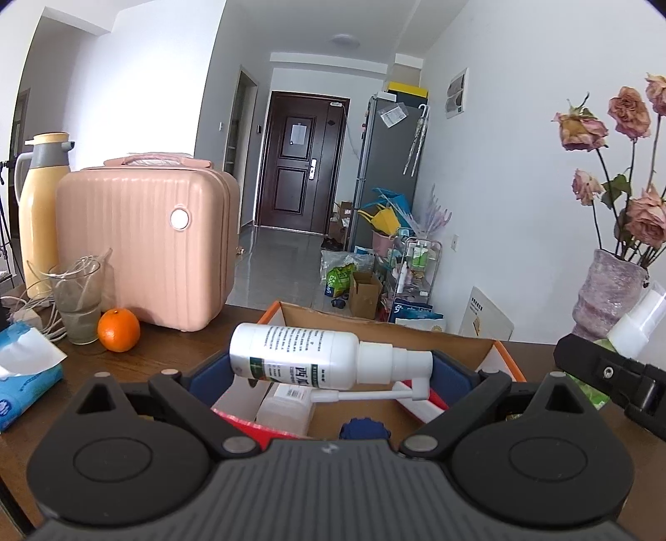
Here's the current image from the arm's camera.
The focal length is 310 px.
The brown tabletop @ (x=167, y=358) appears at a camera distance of 0.365 metres.
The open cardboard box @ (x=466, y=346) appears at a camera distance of 0.412 metres.
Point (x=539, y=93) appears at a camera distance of 0.892 metres.
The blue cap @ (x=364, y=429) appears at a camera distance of 0.281 metres.
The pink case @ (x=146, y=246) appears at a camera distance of 0.366 metres.
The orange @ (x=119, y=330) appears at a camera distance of 0.333 metres.
